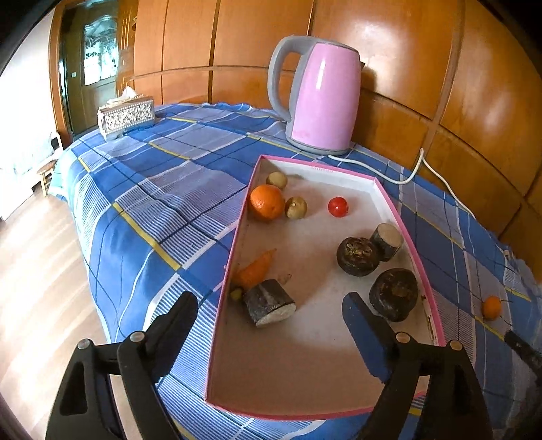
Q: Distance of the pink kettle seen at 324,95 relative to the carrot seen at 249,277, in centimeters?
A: Roughly 34.5 cm.
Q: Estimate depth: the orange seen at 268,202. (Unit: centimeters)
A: It's 20.6 cm away.
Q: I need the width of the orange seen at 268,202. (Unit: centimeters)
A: Just about 3.3 cm.
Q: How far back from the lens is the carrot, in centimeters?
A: It's about 15.4 cm away.
